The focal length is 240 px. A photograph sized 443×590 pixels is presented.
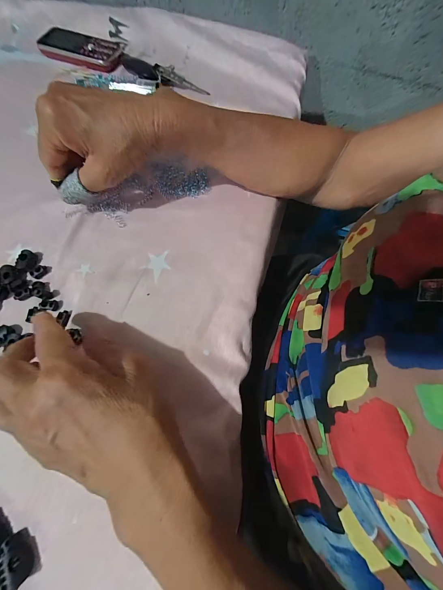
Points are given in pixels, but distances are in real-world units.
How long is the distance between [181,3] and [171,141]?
0.505m

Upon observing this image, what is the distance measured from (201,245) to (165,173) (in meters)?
0.108

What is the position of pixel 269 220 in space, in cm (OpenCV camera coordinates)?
(5.6, -8.6, 27.3)

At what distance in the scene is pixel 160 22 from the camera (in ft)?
1.187

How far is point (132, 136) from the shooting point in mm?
199

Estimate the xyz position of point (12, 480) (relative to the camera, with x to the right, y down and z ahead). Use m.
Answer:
(-0.165, 0.147, 0.186)

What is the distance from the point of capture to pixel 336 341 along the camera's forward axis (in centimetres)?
16.5

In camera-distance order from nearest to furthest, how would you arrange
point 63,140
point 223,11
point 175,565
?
point 175,565 < point 63,140 < point 223,11

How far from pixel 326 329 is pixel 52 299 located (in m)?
0.256

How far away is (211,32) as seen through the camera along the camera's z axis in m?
0.362

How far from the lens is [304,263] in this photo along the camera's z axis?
345 mm

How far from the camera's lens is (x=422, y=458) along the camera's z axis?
101 millimetres

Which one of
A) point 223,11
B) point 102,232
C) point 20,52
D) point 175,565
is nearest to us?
point 175,565

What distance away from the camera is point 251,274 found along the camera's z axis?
0.243m

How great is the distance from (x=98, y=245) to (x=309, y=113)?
57.8cm

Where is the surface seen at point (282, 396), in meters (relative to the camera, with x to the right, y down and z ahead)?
(0.055, 0.093, 0.214)

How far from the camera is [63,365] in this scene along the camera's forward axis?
0.142 m

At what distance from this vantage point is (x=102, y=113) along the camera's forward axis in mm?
192

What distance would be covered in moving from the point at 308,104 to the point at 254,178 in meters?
0.448

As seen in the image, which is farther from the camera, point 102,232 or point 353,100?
point 353,100

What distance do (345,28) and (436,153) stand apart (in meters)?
0.428

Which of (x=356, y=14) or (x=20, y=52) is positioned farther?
(x=356, y=14)

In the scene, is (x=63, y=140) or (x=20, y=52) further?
(x=20, y=52)
